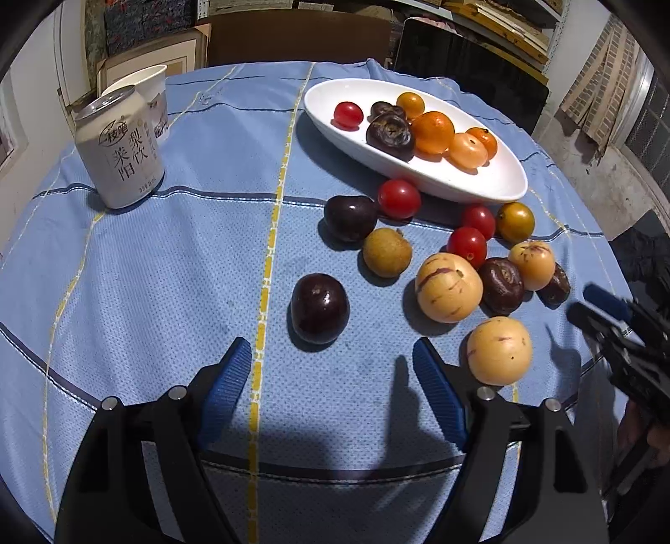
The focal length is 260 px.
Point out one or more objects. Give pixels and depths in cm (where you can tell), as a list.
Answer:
- paper cup (144, 93)
- yellow melon-like fruit (500, 350): 10.7 cm
- dark plum (320, 309): 11.0 cm
- white oval plate (494, 184): 22.6 cm
- drink can (119, 151)
- dark wrinkled fruit (391, 135): 18.7 cm

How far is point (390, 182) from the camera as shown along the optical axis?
165mm

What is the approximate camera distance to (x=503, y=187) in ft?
0.713

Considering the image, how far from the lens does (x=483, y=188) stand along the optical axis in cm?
21.7

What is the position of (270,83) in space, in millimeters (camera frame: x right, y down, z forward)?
(-95, -303, 315)

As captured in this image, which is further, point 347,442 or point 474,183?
point 474,183

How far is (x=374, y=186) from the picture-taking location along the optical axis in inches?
7.65

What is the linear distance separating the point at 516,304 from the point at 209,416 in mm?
181

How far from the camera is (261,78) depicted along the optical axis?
1.094 ft

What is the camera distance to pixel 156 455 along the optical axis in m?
0.081

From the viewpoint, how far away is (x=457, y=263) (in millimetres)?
129

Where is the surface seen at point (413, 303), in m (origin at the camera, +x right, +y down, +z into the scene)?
(0.049, 0.016, 0.147)

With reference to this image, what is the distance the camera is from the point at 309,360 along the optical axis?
12.3cm

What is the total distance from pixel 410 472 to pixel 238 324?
0.118m

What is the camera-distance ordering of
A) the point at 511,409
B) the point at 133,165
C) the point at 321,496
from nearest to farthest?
the point at 511,409, the point at 321,496, the point at 133,165

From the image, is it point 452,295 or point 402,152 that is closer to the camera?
point 452,295

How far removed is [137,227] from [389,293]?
0.182 metres

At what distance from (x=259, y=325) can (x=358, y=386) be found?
5.9cm
